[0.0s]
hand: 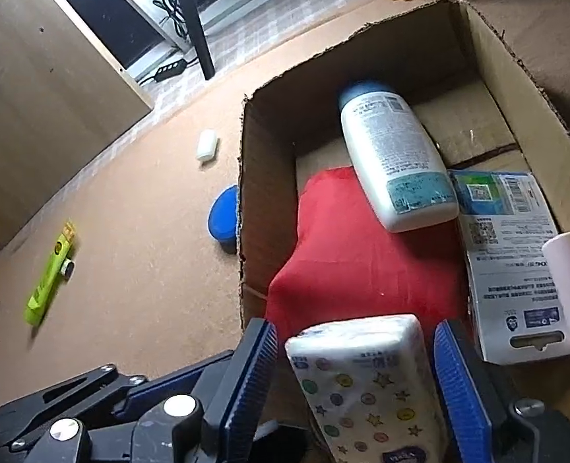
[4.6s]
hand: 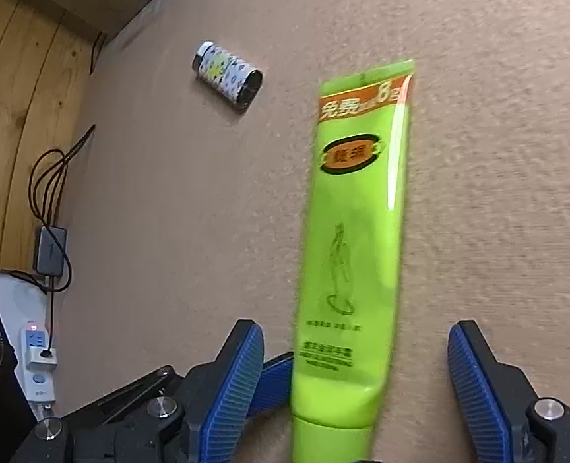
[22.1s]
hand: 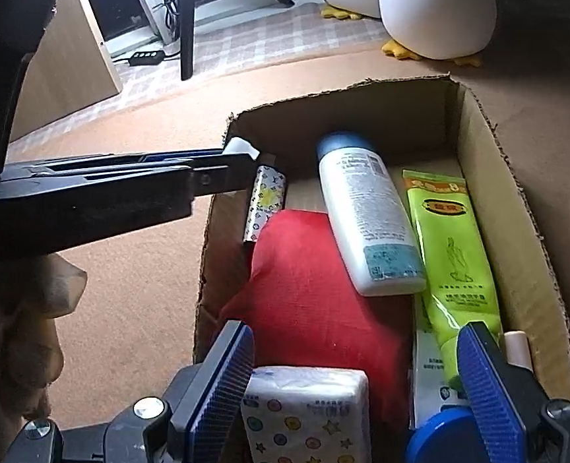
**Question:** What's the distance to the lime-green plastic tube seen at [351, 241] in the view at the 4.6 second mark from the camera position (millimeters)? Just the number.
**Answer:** 139

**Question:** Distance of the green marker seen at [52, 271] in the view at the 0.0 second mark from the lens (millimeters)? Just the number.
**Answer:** 492

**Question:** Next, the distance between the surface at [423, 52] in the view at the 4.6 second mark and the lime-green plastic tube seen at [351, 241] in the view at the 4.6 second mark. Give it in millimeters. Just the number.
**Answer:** 80

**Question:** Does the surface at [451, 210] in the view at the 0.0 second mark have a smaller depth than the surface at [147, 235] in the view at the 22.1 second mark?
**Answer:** yes

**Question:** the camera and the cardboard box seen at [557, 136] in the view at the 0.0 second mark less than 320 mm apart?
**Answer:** yes

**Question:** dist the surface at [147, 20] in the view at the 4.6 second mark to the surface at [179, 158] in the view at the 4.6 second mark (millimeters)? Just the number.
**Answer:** 271

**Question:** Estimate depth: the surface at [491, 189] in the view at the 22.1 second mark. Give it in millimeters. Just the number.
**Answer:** 224

